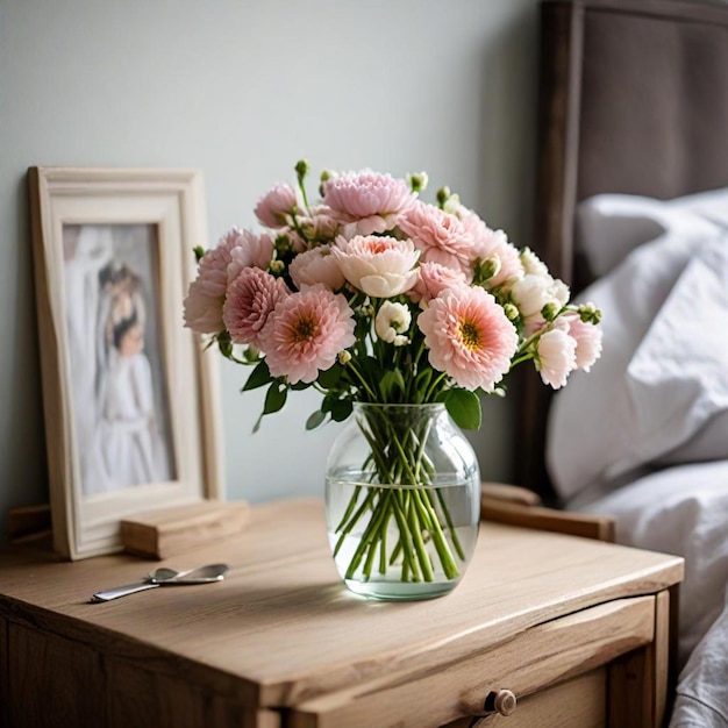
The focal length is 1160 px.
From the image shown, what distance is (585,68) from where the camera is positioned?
1912 millimetres

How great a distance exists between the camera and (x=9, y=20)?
1309 mm

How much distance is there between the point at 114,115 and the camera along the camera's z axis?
142cm

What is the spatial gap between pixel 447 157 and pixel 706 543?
726mm

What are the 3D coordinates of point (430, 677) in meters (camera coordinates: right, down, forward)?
(0.06, 0.29, 1.07)

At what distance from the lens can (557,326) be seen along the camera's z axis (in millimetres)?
1205

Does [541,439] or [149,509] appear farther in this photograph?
[541,439]

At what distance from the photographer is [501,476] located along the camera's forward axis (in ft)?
6.47

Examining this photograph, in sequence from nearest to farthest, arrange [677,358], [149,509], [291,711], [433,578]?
[291,711] → [433,578] → [149,509] → [677,358]

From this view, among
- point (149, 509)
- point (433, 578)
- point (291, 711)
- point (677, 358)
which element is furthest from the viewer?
point (677, 358)

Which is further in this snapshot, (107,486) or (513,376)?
(513,376)

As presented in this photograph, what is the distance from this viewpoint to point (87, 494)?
53.8 inches

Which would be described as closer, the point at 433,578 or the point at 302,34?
the point at 433,578

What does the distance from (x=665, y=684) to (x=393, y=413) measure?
1.68ft

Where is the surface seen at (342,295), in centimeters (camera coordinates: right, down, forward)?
(-2, -7, 111)

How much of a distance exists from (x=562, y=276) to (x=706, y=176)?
1.34 feet

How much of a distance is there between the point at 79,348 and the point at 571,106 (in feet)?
3.10

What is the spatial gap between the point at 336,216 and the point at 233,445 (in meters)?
0.54

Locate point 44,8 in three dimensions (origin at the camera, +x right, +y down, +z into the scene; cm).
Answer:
(-37, -41, 134)

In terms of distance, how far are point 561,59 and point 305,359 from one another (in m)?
1.01

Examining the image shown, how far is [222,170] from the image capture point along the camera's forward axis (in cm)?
155

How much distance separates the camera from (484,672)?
1.13 m

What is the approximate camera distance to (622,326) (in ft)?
5.83
